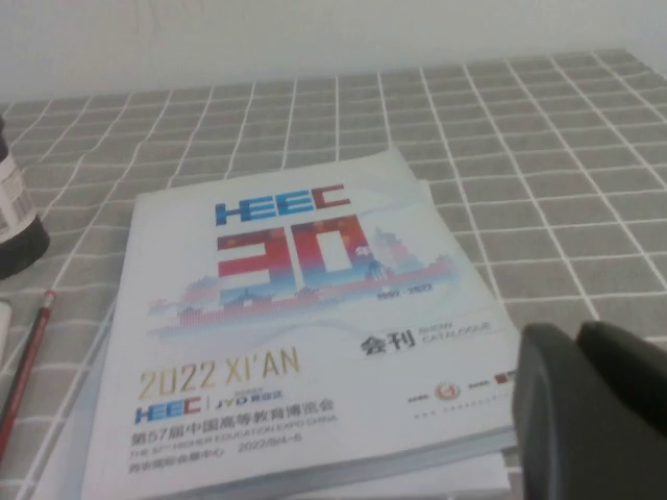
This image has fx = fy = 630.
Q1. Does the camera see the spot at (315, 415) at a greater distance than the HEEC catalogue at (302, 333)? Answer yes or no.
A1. no

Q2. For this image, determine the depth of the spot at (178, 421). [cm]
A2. It's roughly 29.6cm from the lens.

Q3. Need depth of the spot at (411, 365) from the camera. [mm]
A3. Looks like 309mm.

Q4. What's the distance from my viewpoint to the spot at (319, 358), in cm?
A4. It's 31.9cm away.

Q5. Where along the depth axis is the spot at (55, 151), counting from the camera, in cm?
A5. About 63.4cm from the camera.

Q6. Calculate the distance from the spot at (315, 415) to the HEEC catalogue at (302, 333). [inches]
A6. roughly 2.3in

